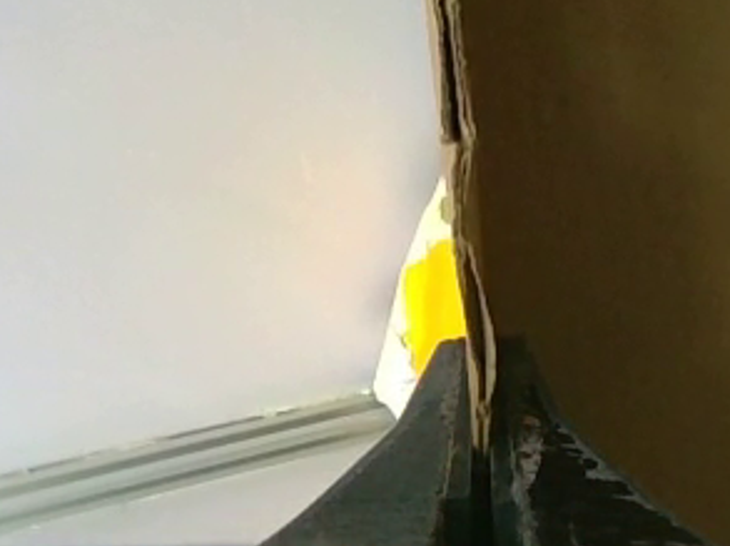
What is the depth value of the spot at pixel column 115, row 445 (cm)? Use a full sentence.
The distance between the lens and the spot at pixel column 115, row 445 is 80.7cm.
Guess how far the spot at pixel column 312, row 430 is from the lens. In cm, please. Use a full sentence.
The distance from the camera to the spot at pixel column 312, row 430 is 83.0cm.
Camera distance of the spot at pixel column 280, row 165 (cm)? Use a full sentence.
Seen from the camera, the spot at pixel column 280, row 165 lies at a depth of 65.9cm.
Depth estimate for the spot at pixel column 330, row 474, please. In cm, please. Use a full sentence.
In this image, the depth of the spot at pixel column 330, row 474 is roughly 81.6cm.
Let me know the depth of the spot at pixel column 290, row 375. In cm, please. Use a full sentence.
In camera coordinates, the spot at pixel column 290, row 375 has a depth of 80.5cm.
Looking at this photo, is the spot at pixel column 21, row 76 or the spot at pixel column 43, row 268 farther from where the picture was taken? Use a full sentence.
Between the spot at pixel column 21, row 76 and the spot at pixel column 43, row 268, the more distant from the lens is the spot at pixel column 43, row 268.
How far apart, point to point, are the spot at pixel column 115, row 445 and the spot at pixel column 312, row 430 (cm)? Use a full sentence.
The spot at pixel column 115, row 445 and the spot at pixel column 312, row 430 sit about 15.5cm from each other.
